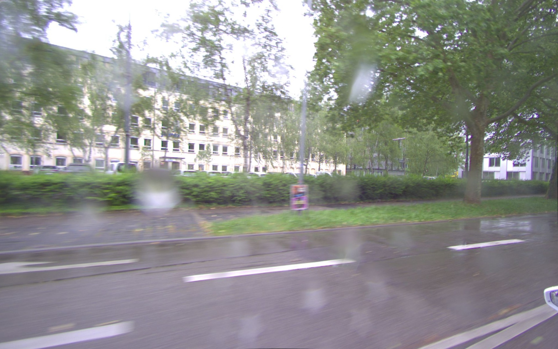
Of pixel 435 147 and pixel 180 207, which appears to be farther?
pixel 435 147

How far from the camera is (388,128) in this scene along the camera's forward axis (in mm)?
44016

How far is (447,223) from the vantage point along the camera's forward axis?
13347mm

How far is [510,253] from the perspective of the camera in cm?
620

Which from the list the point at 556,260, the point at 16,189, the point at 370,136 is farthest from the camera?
the point at 370,136

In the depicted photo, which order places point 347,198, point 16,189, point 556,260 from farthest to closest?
point 347,198, point 16,189, point 556,260

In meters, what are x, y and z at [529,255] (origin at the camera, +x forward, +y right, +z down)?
(6.11, 5.30, 1.61)

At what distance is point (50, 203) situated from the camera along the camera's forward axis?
10.3 meters

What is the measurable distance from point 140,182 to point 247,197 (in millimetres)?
4760

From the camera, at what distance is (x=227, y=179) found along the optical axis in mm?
13606

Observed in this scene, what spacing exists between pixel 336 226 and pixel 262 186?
5.98m

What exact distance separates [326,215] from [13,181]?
426 inches

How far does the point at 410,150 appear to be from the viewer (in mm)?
50331

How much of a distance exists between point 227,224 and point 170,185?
15.4 ft

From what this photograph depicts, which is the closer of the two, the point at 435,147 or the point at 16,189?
the point at 16,189

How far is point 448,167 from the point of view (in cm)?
5313

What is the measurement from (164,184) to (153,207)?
102cm

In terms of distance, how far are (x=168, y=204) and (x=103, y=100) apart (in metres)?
17.6

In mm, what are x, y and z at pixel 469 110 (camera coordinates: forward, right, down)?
(17258, 11343, -3834)

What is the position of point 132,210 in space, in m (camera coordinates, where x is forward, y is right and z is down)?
(11.32, -5.88, 1.28)

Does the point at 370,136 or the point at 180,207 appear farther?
the point at 370,136

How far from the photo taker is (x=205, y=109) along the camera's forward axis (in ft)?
51.9

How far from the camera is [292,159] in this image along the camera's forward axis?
5785cm
